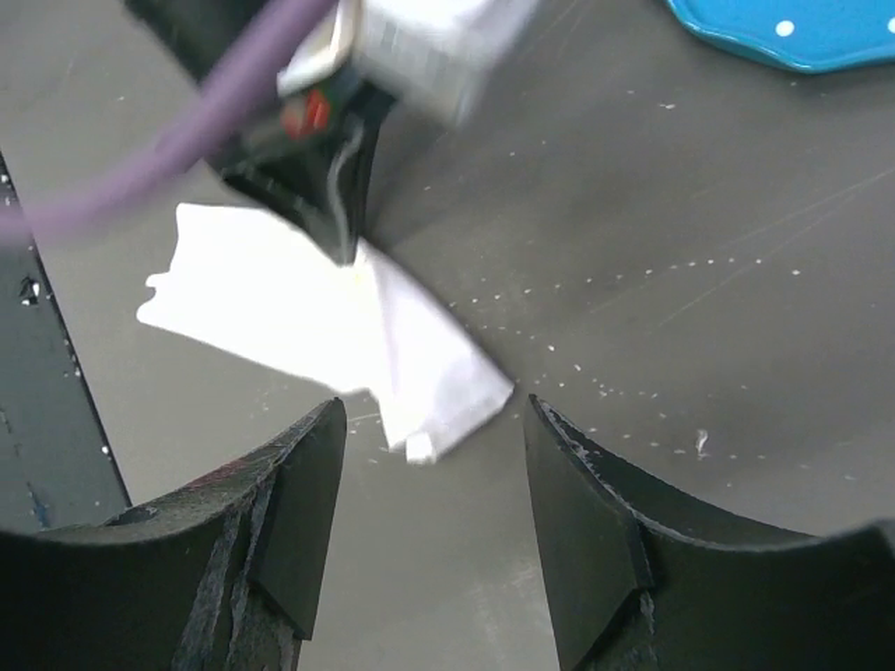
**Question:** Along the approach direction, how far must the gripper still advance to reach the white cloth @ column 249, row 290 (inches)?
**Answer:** About 5.7 inches.

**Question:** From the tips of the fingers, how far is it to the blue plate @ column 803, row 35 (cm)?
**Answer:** The gap is 24.1 centimeters.

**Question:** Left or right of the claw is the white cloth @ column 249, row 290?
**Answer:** Should be left.

